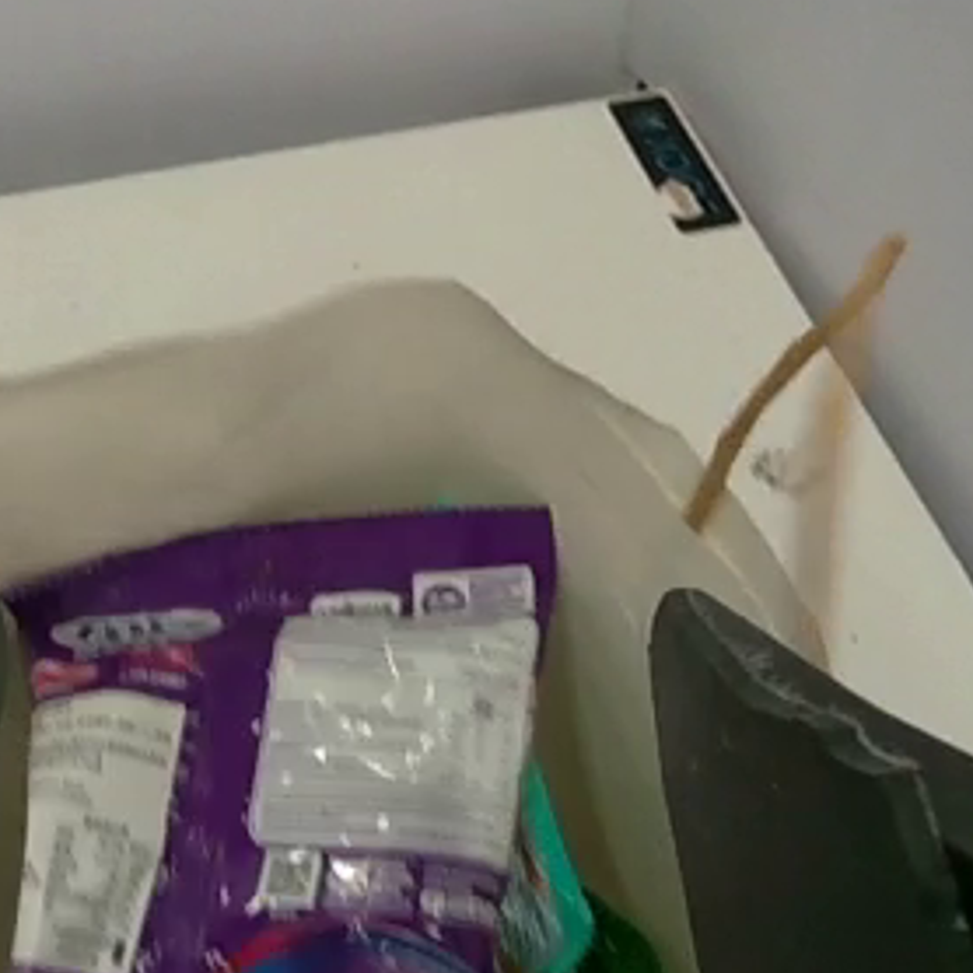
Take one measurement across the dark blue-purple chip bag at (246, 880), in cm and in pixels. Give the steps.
Physical size ≈ 9.6 cm
Edges: (25, 861), (499, 902)
Size in the image = √((499 − 25)² + (902 − 861)²) = 476 px
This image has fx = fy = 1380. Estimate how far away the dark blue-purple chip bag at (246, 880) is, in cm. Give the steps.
Distance = focal length × physical size ÷ size in the image = 1380 × 9.6 ÷ 476 = 27.8 cm
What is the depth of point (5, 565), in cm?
30.3
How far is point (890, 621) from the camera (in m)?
0.554
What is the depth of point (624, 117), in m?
0.753
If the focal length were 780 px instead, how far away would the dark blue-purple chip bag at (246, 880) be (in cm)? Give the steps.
Distance = focal length × physical size ÷ size in the image = 780 × 9.6 ÷ 476 = 15.7 cm
